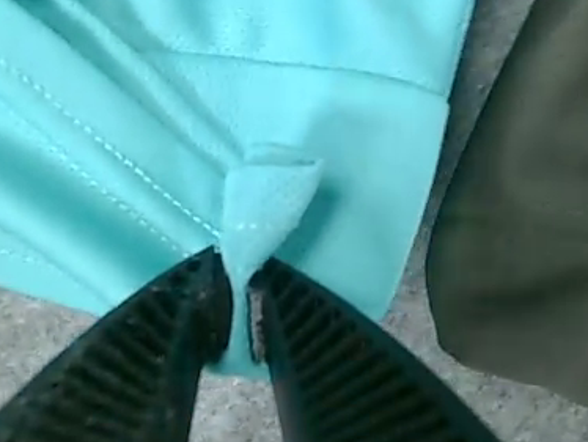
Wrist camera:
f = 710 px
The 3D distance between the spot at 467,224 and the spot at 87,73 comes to 9 cm.
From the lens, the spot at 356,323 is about 11 cm away.
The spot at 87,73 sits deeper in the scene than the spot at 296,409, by 5 cm.
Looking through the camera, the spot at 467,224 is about 16 cm away.
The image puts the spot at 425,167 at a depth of 16 cm.
